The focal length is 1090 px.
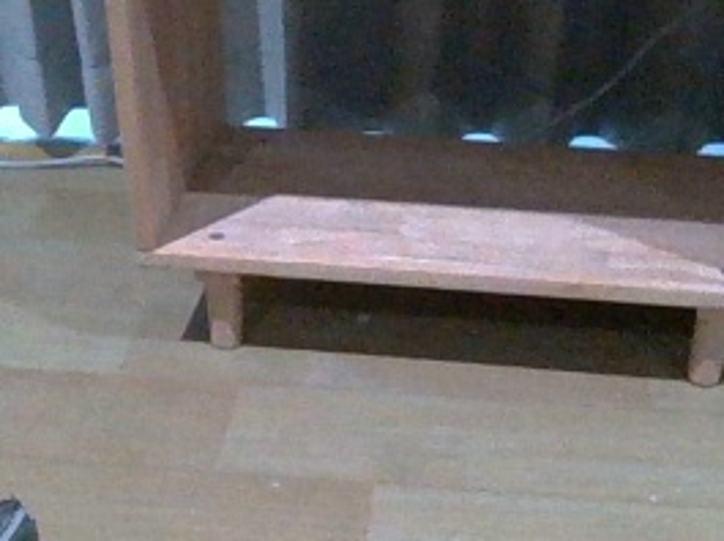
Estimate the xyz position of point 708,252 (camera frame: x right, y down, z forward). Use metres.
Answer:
(0.312, -0.015, 0.978)

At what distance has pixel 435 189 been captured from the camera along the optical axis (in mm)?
1049

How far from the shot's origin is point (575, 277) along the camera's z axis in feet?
3.060

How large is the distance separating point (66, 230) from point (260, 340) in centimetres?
29.3

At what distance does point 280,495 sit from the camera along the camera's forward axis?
2.832 feet

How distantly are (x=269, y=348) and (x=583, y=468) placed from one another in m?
0.317

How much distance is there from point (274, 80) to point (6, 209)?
0.340m

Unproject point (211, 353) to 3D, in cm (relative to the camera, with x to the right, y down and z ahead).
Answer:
(-14.1, 7.9, 102.6)

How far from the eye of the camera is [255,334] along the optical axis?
3.454 ft

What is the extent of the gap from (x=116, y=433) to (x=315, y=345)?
0.700 feet

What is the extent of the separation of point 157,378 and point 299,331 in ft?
0.484

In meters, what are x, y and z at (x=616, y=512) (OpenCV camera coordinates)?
(0.202, 0.193, 0.859)

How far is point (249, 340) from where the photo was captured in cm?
104.9

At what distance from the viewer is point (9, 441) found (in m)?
0.906

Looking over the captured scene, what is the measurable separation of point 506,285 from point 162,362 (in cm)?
32.7

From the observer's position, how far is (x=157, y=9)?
0.941m

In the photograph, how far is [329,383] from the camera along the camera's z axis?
39.13 inches

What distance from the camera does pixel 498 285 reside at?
0.937m
